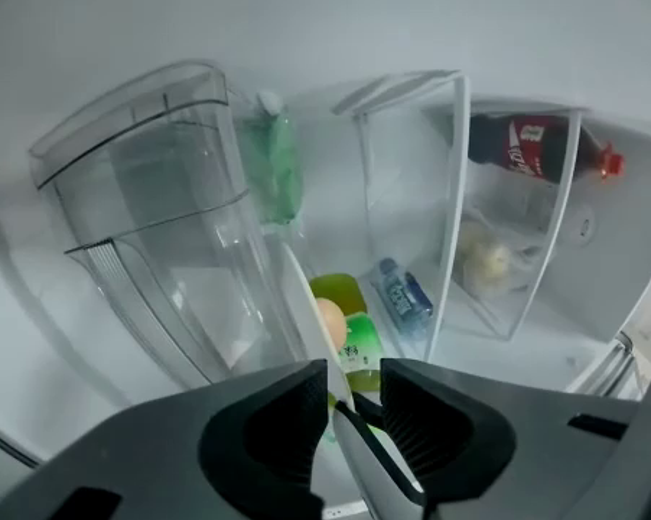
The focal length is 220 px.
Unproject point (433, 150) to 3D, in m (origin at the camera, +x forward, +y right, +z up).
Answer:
(0.402, 0.229, 0.239)

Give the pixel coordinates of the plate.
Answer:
(296, 302)

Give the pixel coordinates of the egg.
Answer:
[331, 322]

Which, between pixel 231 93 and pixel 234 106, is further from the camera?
pixel 234 106

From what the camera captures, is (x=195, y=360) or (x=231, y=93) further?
(x=195, y=360)

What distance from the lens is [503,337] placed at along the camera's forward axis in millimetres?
329

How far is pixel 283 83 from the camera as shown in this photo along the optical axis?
0.473ft

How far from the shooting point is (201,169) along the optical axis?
4.18 inches

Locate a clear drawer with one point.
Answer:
[162,217]

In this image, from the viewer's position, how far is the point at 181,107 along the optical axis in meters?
0.09

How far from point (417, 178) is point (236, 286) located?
0.43 metres

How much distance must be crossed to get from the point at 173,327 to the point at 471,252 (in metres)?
0.51

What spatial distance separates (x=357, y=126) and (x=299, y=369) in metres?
0.41

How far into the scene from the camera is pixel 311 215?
0.45 metres

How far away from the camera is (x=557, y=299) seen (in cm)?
33.7

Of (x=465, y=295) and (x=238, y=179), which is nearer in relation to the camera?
(x=238, y=179)

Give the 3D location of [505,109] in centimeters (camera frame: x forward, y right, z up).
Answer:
(21.8, 26.6, 23.2)

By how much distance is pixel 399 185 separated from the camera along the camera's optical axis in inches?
17.12

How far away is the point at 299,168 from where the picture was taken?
0.976ft

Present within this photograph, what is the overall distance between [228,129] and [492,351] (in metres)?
0.49
